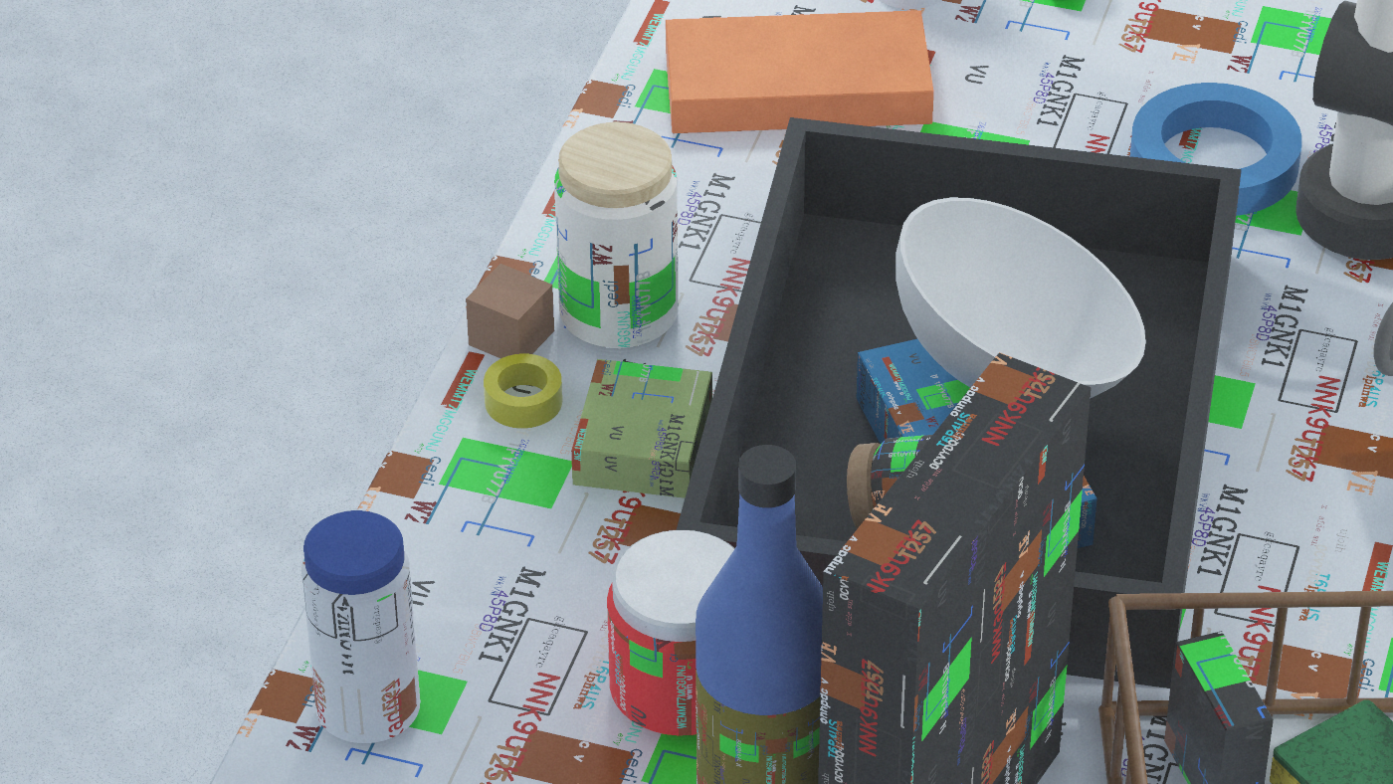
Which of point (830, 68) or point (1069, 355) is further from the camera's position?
point (830, 68)

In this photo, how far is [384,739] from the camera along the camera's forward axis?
7.517 ft

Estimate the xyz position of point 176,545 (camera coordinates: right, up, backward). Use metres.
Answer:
(-0.456, -0.135, -3.435)

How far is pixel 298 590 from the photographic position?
339.4cm

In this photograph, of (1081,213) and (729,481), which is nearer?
(729,481)

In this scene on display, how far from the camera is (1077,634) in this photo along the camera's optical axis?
2311mm

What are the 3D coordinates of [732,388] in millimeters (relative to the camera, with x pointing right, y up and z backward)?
(22, 2, -2411)

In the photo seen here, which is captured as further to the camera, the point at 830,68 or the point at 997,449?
the point at 830,68

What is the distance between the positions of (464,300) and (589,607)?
4.328 feet

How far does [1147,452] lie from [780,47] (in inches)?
17.53

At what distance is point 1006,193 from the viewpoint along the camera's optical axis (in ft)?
8.527

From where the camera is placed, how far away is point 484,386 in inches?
98.38

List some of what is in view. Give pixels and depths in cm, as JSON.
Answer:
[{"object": "bowl", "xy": [1013, 295], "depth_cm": 249.9}, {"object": "jar", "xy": [617, 235], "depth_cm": 247.7}]

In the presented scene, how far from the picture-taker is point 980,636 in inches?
81.72

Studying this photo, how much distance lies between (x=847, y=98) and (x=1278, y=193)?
30.2cm

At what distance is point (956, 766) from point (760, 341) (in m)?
0.459

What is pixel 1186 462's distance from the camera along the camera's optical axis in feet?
7.747

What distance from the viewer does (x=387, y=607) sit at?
2.222 m
